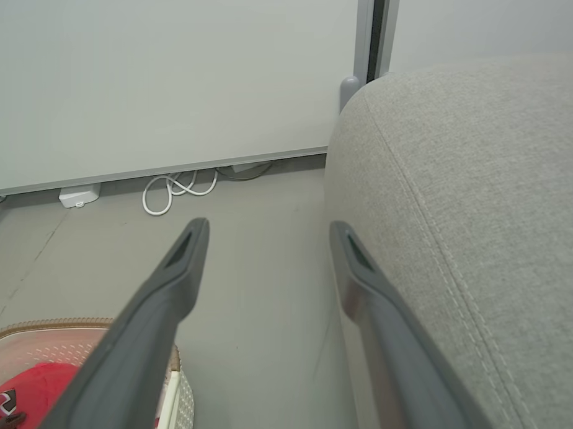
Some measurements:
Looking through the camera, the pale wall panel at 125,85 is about 58.5 cm away.
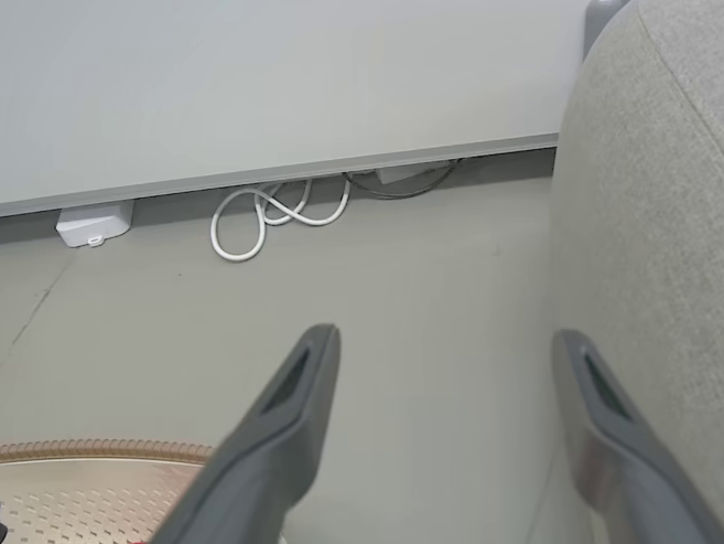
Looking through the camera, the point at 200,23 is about 62.5 cm away.
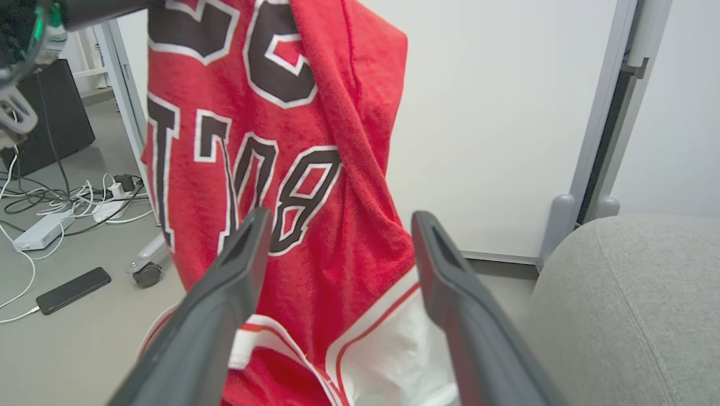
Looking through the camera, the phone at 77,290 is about 83.0 cm away.
